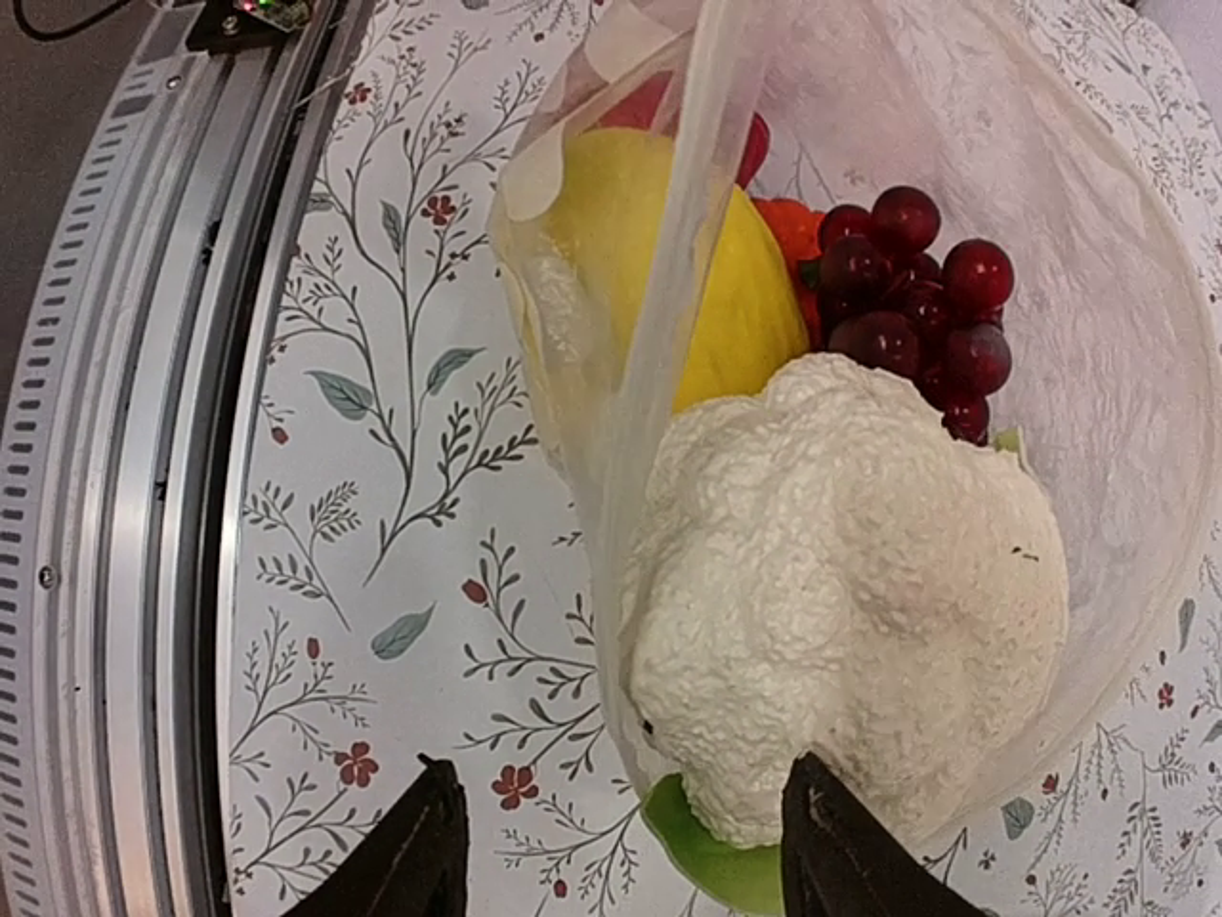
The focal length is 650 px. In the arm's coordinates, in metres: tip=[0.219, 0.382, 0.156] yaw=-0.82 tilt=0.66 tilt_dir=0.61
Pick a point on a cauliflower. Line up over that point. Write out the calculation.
Cauliflower: at (846, 591)
Going straight down, the gripper lands at: (581, 675)
Gap right in the image ≈ 0.034 m
Gap up in the image ≈ 0.030 m
Image right, in the arm's axes = (cos(yaw), sin(yaw)) = (cos(-0.82), sin(-0.82)) = (0.682, -0.731)
Image up, in the arm's axes = (-sin(yaw), cos(yaw)) = (0.731, 0.682)
Move = gap right · image right + gap up · image up = 0.034 · (0.682, -0.731) + 0.030 · (0.731, 0.682) = (0.045, -0.004) m
Target = tip + move = (0.219, 0.382) + (0.045, -0.004) = (0.264, 0.378) m
Length of the move = √(0.045² + (-0.004)²) = 0.045 m
Already lined up (within 0.02 m)? 0.045 ≥ 0.02, so no
